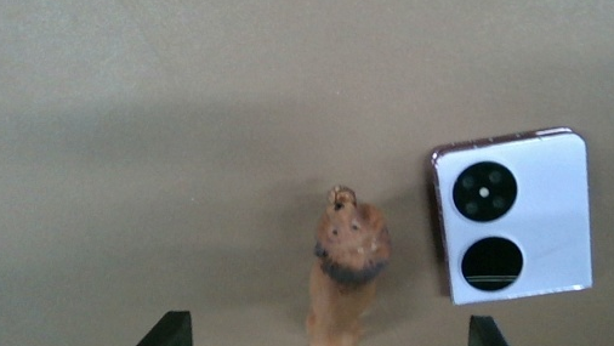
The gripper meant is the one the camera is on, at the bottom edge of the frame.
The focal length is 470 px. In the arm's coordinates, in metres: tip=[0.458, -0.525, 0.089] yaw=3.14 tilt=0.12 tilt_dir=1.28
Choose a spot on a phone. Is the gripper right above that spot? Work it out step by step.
Phone: at (511, 193)
Spot straight below the gripper: (339, 294)
Offset right in the image ≈ 0.083 m
Offset up in the image ≈ 0.033 m
Image right, in the arm's axes = (cos(yaw), sin(yaw)) = (cos(3.14), sin(3.14)) = (-1.000, 0.002)
Image up, in the arm's axes = (-sin(yaw), cos(yaw)) = (-0.002, -1.000)
Move = offset right · image right + offset up · image up = 0.083 · (-1.000, 0.002) + 0.033 · (-0.002, -1.000) = (-0.083, -0.033) m
Goal = tip + move = (0.458, -0.525) + (-0.083, -0.033) = (0.375, -0.558) m
Length of the move = √((-0.083)² + (-0.033)²) = 0.089 m
Lined up (within 0.02 m)? 0.089 ≥ 0.02, so no
